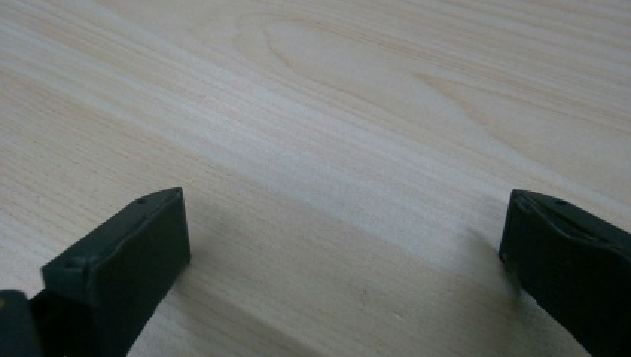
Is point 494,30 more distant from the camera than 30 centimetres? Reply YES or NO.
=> NO
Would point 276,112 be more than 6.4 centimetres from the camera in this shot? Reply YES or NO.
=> YES
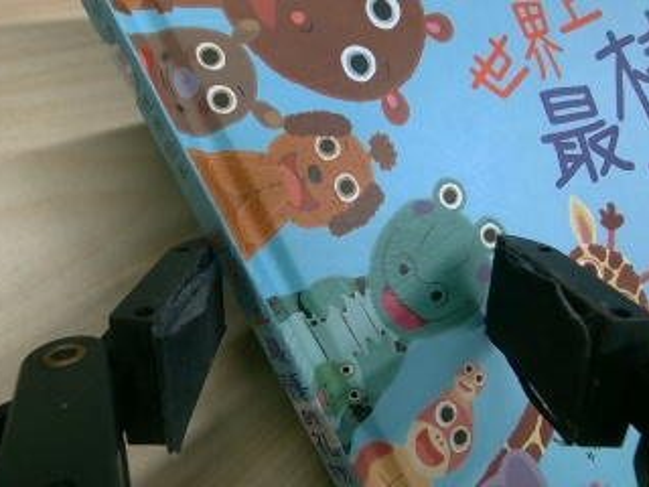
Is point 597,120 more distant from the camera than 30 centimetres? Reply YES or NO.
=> NO
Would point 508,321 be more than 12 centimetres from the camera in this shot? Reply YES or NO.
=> NO
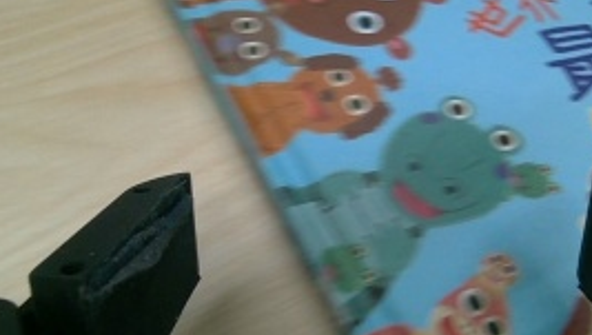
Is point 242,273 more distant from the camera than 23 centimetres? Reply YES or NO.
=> NO
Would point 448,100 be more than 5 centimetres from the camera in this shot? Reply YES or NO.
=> YES
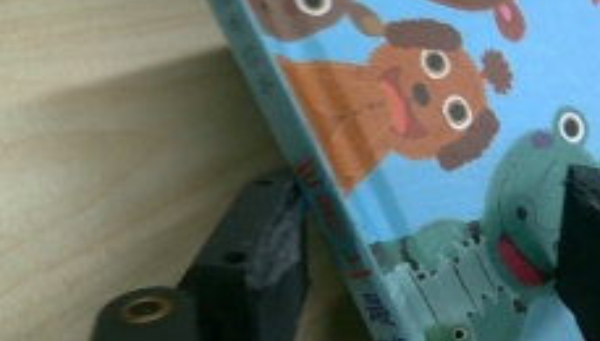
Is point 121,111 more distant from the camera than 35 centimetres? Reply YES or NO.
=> NO
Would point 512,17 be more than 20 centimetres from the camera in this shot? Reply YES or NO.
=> NO
